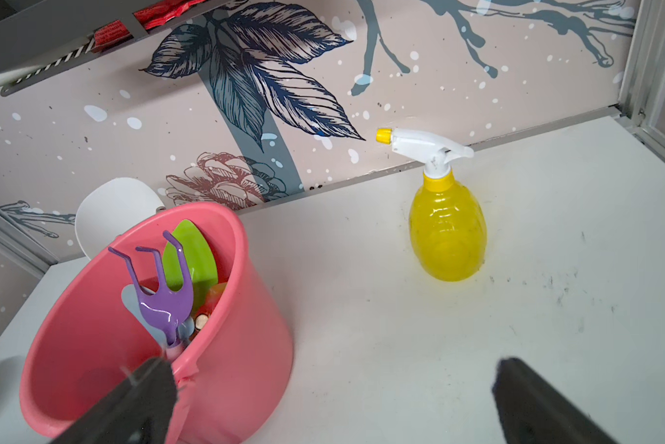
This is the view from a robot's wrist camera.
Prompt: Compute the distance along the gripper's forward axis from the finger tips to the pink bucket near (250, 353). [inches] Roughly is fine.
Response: 6 in

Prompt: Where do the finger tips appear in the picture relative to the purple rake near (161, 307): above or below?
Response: below

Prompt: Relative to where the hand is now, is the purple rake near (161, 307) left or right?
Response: left

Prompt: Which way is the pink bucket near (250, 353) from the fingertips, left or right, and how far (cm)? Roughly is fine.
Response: left: 8 cm

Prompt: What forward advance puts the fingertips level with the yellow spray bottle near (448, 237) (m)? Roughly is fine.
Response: 0.24 m

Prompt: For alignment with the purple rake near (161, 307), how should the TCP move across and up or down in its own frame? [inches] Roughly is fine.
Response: left: 7 in and down: 7 in

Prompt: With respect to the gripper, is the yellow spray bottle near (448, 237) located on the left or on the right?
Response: right

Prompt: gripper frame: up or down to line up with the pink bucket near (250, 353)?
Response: down

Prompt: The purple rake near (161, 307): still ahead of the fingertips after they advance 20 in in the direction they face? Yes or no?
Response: no

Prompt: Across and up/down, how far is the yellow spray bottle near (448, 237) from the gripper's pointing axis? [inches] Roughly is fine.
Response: right: 5 in and down: 5 in

